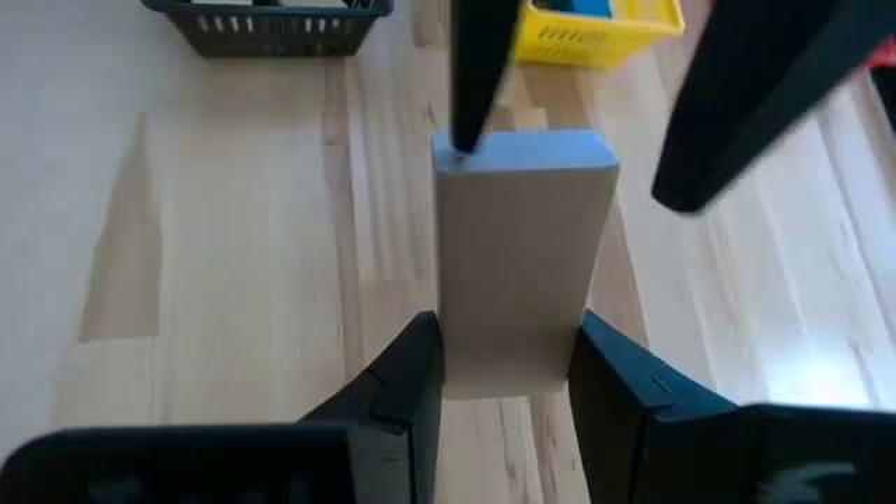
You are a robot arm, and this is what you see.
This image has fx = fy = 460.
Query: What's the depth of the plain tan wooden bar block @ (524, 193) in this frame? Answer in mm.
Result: 78 mm
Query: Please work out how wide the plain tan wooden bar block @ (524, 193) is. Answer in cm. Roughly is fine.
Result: 3 cm
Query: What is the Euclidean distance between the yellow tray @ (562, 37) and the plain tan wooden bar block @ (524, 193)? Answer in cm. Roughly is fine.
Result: 25 cm
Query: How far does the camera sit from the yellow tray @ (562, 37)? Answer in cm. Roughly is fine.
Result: 29 cm
